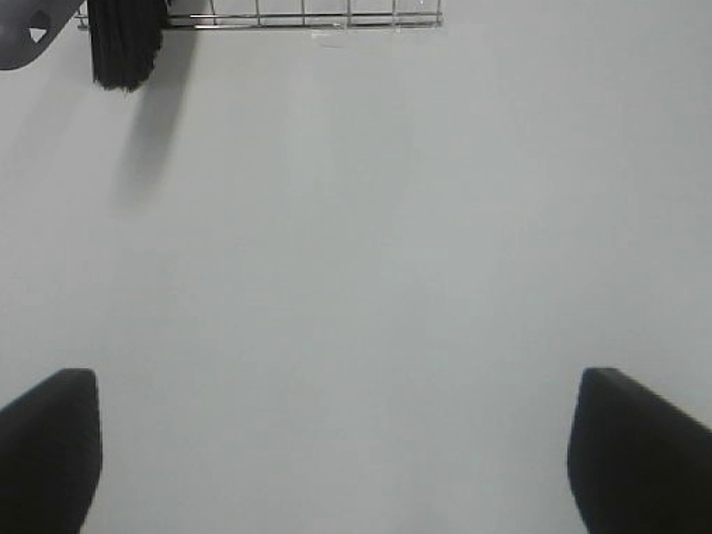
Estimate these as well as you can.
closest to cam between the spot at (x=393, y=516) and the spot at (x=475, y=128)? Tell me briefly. The spot at (x=393, y=516) sits closer.
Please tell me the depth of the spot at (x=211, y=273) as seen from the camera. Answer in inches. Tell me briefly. Roughly 16.7 inches.
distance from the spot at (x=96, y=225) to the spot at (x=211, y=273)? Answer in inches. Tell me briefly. 3.4 inches or so.
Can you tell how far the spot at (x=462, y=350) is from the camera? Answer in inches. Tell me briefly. 15.5 inches.
